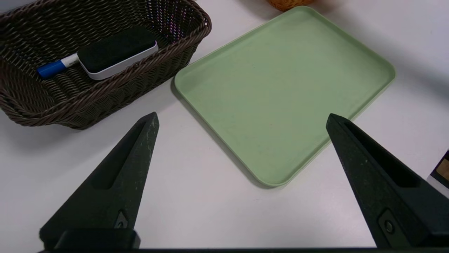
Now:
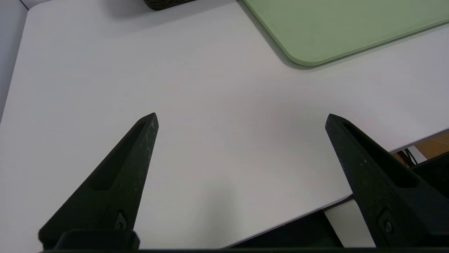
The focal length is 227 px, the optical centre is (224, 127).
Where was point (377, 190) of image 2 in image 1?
on the gripper
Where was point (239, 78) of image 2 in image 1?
[215, 216]
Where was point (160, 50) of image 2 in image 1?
hidden
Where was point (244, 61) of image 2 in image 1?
[212, 190]
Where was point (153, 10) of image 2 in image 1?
[78, 130]
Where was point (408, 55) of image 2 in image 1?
hidden
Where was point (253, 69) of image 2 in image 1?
[225, 199]
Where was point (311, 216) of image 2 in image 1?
out of view
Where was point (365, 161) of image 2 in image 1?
on the gripper
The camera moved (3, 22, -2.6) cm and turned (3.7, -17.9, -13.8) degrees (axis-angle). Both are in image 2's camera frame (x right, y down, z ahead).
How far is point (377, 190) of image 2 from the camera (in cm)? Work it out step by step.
In image 1: it moves with the camera, so can't triangulate
Depth ≈ 8.2 cm
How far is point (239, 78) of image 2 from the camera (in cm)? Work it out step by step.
In image 1: (215, 216)
Lens distortion: small
Without the rotation = (215, 216) rotated by (-3.7, 17.9, 13.8) degrees = (263, 239)
Parallax in y = 239 - 78 = 161 px
Pixels from centre = 239 - 127 = 112 px
Depth = (focal length × move down - pixels from centre × move ahead) / parallax = (227 × 22 - 112 × (-2.6)) / 161 = (4994 - (-291.2)) / 161 = 5285.2 / 161 = 32.8 cm
